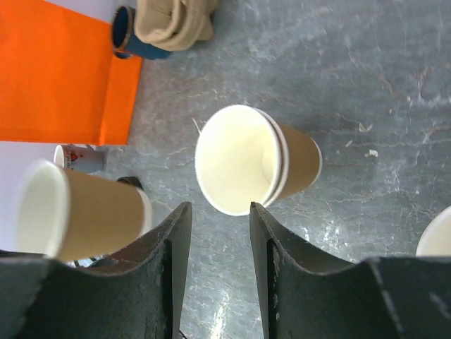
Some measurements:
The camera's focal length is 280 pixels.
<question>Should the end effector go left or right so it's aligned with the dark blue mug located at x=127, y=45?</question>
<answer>left</answer>
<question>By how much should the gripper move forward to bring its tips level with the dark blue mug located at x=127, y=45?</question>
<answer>0.318 metres</answer>
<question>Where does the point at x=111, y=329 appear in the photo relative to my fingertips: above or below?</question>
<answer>below</answer>
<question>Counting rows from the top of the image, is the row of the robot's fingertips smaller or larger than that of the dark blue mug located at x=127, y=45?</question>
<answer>larger</answer>
